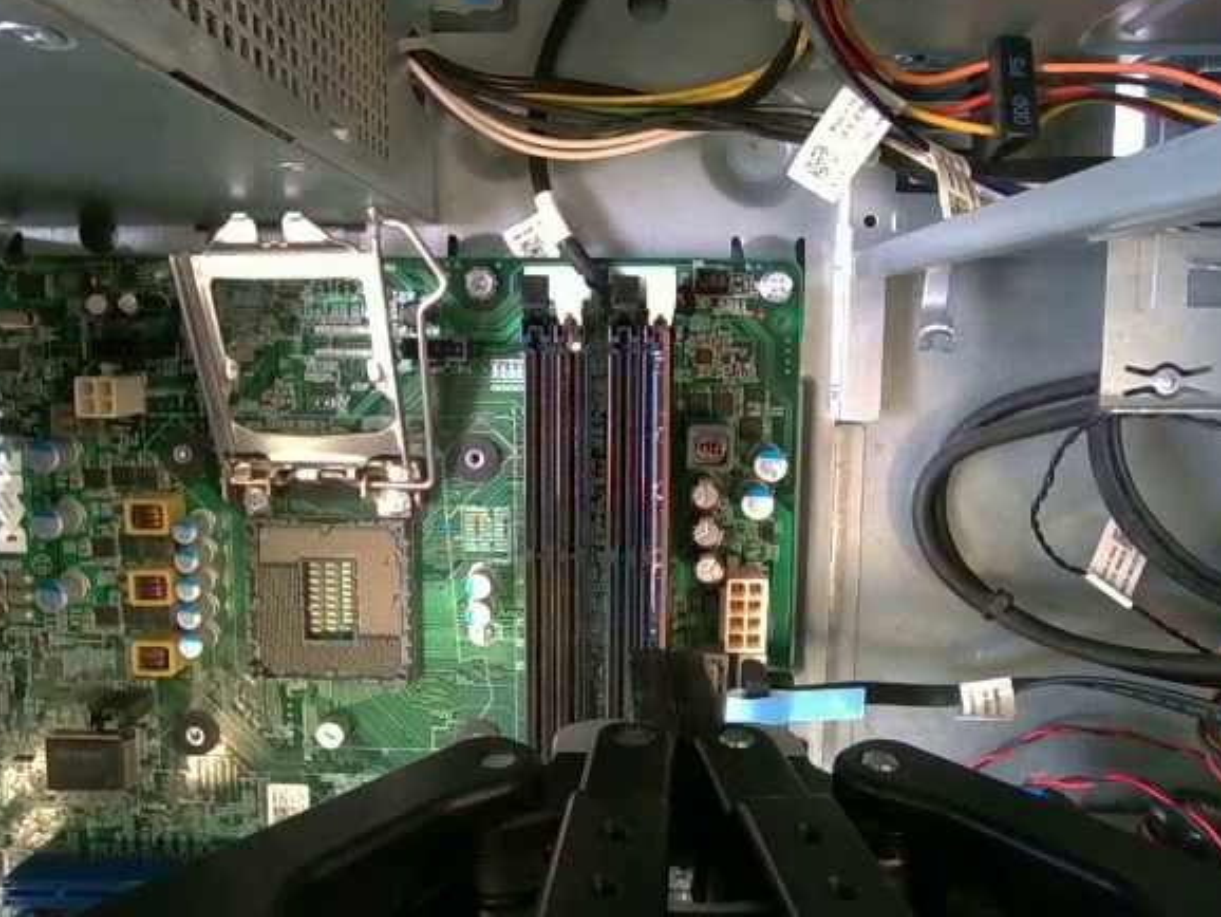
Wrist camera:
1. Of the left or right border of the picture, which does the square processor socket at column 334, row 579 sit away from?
right
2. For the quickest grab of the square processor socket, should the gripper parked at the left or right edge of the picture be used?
left
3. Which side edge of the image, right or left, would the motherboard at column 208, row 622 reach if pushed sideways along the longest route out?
right
